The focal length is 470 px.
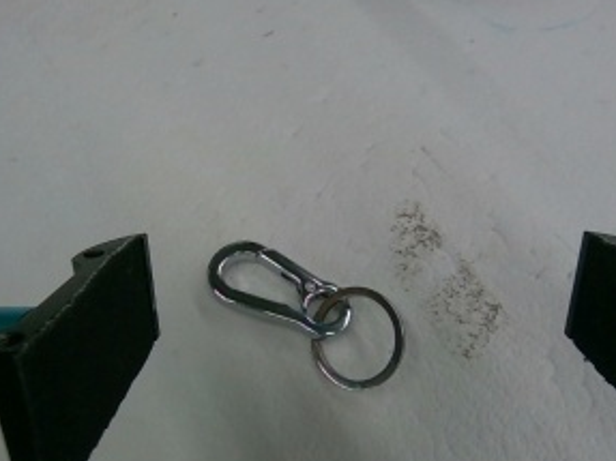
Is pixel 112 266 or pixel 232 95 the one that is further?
pixel 232 95

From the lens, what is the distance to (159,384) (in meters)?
0.145

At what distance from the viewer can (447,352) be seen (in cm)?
14.7

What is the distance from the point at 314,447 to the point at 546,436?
0.225 ft

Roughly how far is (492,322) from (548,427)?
0.034 metres

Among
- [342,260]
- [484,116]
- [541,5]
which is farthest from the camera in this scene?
[541,5]

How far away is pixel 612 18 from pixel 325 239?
0.163 m

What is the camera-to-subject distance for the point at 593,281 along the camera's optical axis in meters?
0.091

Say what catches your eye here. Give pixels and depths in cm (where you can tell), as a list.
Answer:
- split key ring (357, 337)
- small silver carabiner clip (271, 288): 15.6 cm

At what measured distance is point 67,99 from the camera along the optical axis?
0.631ft

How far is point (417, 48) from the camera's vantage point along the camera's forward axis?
0.198 m

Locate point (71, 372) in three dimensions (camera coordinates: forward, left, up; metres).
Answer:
(0.069, 0.035, -0.021)

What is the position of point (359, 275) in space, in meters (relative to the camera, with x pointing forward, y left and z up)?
(0.158, -0.017, -0.015)

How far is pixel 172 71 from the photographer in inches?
7.75

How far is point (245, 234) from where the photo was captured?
166 millimetres

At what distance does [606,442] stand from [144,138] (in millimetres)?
187

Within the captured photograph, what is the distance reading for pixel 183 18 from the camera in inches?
8.23

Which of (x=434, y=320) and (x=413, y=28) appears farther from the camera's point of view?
(x=413, y=28)
